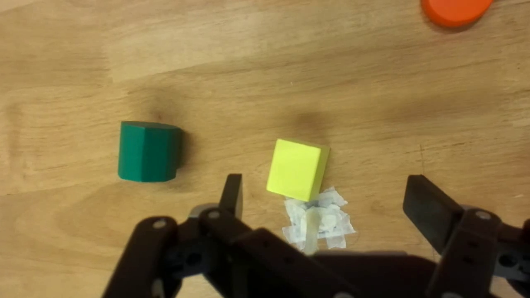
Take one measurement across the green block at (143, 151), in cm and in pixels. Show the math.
Actual span ≈ 4.0 cm
Edge pixels: (119, 150), (180, 154)
Apparent span = √((180 - 119)² + (154 - 150)²) = 61 px
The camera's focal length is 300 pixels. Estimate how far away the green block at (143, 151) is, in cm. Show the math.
Depth = focal length · actual span / apparent span = 300 · 4.0 / 61 = 19.7 cm
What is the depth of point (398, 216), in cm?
20.5
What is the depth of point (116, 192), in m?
0.248
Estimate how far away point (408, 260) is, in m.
0.094
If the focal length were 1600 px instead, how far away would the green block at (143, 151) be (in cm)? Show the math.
Depth = focal length · actual span / apparent span = 1600 · 4.0 / 61 = 104.9 cm
